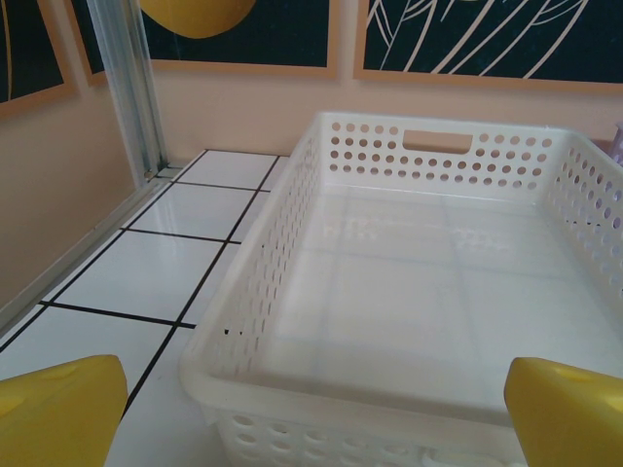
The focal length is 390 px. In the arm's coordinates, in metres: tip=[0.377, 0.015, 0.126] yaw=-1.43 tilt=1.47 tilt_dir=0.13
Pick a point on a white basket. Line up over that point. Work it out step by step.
White basket: pixel (292, 263)
Spot straight below the gripper: below the picture
Error right in the picture ~ -0.012 m
Error up in the picture ~ 0.185 m
Picture right, in the arm's axes = (cos(yaw), sin(yaw)) = (cos(-1.43), sin(-1.43)) = (0.140, -0.990)
Picture up, in the arm's axes = (-sin(yaw), cos(yaw)) = (0.990, 0.140)
Move = error right * picture right + error up * picture up = -0.012 * (0.140, -0.990) + 0.185 * (0.990, 0.140) = (0.181, 0.038) m
New position = tip + move = (0.377, 0.015) + (0.181, 0.038) = (0.558, 0.053) m
Length of the move = sqrt(0.181**2 + 0.038**2) = 0.185 m
Lined up to begin with (within 0.02 m)? 0.185 >= 0.02, so no
